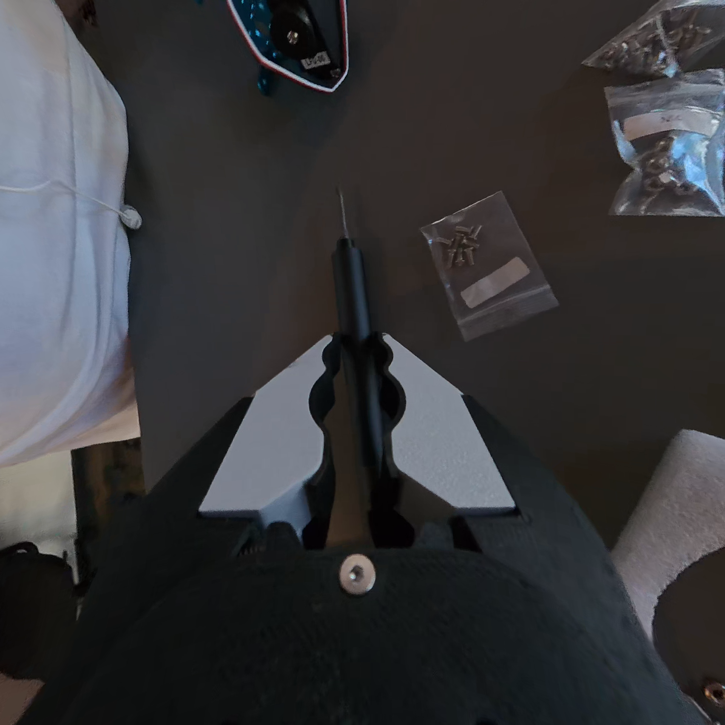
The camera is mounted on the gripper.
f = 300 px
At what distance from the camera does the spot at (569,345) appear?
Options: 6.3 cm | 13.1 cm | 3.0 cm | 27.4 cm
13.1 cm

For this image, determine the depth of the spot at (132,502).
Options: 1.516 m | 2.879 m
1.516 m

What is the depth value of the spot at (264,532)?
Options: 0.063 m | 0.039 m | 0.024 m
0.063 m

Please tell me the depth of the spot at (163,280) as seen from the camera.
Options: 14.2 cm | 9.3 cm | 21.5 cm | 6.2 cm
21.5 cm

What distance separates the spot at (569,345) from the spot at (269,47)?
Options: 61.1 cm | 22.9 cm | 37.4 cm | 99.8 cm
22.9 cm

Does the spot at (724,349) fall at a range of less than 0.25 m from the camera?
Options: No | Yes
Yes

